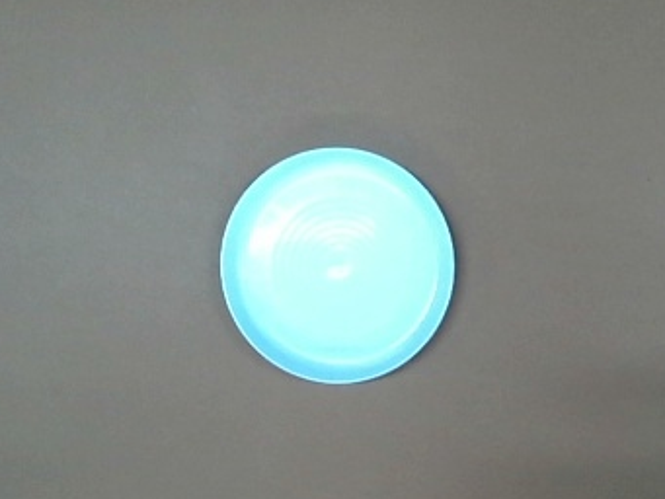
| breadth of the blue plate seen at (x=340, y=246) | 18 cm |
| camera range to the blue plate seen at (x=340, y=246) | 61 cm |
